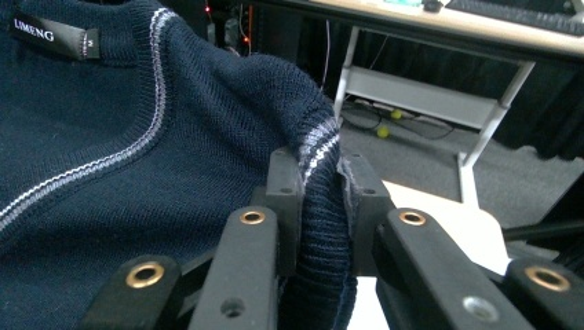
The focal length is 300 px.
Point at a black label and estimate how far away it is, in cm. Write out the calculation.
Position in the image: (73, 41)
Endpoints: (52, 49), (58, 22)
Span in pixels = √((58 − 52)² + (49 − 22)²) = 28 px
True span ≈ 1.9 cm
Distance from the camera = focal length × true span ÷ span in pixels = 300 × 1.9 ÷ 28 = 20.4 cm
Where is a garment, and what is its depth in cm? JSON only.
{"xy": [142, 129], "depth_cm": 18.2}
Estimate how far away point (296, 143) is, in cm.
10.5
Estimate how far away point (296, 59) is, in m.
1.67
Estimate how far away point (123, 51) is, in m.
0.20
